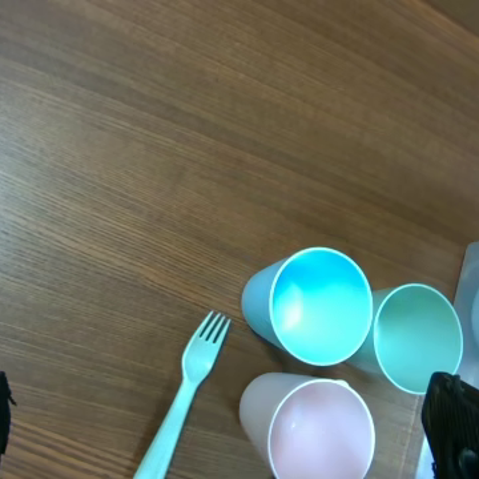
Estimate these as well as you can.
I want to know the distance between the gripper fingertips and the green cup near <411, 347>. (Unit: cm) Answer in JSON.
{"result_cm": 28.7}
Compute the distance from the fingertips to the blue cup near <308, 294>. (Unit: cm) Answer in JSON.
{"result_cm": 26.7}
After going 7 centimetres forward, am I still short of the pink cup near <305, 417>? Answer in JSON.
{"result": true}
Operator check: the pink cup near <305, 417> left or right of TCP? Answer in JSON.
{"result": "right"}
